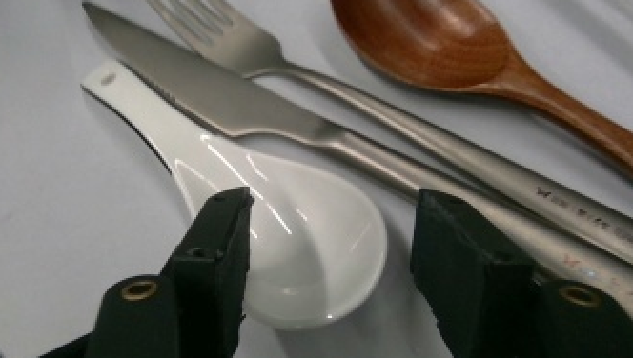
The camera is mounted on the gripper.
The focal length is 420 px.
What's the camera depth reading for the surface at (475, 269)?
Options: 2.1 cm | 6.9 cm | 12.6 cm | 3.8 cm
Answer: 6.9 cm
Which is nearest the camera out of the surface at (94, 191) and the white spoon seen at (307, 233)?
Options: the white spoon seen at (307, 233) | the surface at (94, 191)
Answer: the white spoon seen at (307, 233)
Say whether the knife seen at (269, 107) is located less than 30 cm from the camera that shot this.
Options: No | Yes
Answer: Yes
How far is the white spoon seen at (307, 233) to the fork seen at (460, 155)?
Options: 2.0 cm | 3.4 cm | 5.6 cm
Answer: 5.6 cm
What's the range from the camera to the surface at (27, 195)?
Options: 14.0 cm | 29.9 cm
Answer: 14.0 cm
If I drew a straight line from the surface at (471, 117) to the knife seen at (269, 107), how long would it be?
Options: 4.1 cm | 6.5 cm
Answer: 6.5 cm
Estimate the camera's range to the surface at (294, 2).
Options: 4.9 cm | 11.1 cm | 16.7 cm | 7.4 cm
Answer: 16.7 cm
What depth does the camera see the fork seen at (460, 155) at?
Options: 71.0 cm | 22.2 cm | 12.4 cm | 39.7 cm
Answer: 12.4 cm
